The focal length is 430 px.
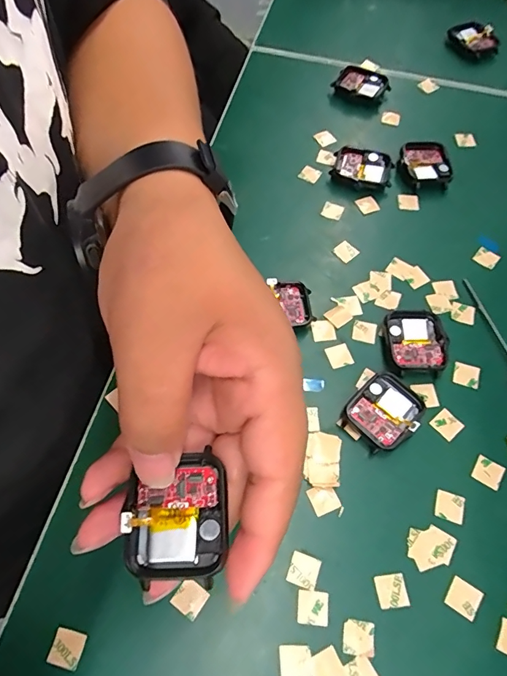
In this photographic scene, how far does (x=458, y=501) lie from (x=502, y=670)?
0.080 m

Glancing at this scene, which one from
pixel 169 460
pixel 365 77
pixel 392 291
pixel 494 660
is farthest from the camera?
pixel 365 77

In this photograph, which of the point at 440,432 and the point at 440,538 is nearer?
the point at 440,538

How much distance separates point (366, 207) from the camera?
353 mm

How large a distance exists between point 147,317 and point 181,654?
0.182m

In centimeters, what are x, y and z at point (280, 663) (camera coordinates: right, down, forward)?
(1.3, 16.2, 20.9)

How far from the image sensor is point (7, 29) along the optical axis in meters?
0.174

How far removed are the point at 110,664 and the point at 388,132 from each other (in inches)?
17.32

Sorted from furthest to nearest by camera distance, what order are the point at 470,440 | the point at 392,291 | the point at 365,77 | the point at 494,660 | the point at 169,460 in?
the point at 365,77 → the point at 392,291 → the point at 470,440 → the point at 494,660 → the point at 169,460

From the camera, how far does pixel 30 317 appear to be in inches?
8.47

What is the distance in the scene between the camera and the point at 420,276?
321 mm

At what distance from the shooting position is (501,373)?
0.287 meters

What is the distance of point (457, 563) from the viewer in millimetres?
235

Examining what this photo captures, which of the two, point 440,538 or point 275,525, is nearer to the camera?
point 275,525

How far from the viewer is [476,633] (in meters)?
0.220

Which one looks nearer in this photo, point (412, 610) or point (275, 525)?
point (275, 525)

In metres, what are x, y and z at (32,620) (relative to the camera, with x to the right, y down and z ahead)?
(-0.113, 0.145, 0.210)

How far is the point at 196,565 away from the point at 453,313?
248 mm

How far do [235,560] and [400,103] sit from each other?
0.418 meters

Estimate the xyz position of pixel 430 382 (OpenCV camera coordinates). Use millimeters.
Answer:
(113, 29, 282)

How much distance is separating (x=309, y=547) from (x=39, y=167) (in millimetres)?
238

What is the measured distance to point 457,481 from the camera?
0.838ft

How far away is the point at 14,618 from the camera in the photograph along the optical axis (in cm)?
21.0
